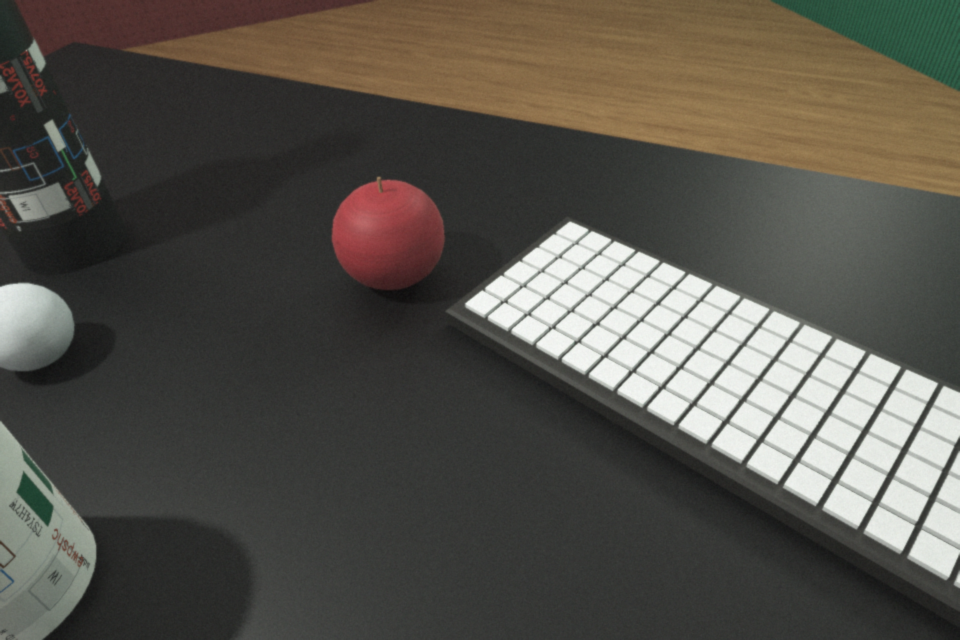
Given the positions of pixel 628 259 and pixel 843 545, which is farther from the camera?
pixel 628 259

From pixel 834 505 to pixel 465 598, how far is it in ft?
0.583

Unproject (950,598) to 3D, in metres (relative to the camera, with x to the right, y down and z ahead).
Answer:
(0.200, 0.118, 0.299)

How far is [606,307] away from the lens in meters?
0.437

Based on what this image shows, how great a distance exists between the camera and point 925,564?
0.308m

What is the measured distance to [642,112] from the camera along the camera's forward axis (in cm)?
245.4

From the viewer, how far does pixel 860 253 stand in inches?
19.20

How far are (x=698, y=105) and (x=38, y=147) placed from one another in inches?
92.73

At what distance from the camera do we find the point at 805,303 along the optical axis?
1.491ft

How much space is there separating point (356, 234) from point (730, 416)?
244 mm

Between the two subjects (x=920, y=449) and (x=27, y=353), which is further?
(x=27, y=353)

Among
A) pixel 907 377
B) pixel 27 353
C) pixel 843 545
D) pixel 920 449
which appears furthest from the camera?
pixel 27 353

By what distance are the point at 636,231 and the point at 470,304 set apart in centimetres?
15.2

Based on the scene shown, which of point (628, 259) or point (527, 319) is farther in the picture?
point (628, 259)

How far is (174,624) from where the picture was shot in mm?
323

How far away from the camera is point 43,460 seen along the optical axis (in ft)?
1.297

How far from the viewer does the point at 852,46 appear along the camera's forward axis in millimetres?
2748

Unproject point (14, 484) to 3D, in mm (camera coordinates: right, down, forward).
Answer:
(-189, 67, 287)

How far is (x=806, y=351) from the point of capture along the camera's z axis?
401 millimetres

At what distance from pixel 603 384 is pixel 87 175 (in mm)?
389

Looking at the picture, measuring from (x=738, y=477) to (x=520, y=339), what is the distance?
14.5 centimetres

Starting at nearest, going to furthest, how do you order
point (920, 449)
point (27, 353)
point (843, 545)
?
point (843, 545) → point (920, 449) → point (27, 353)

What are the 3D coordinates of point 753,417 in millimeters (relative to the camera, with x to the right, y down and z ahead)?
(143, 51, 370)
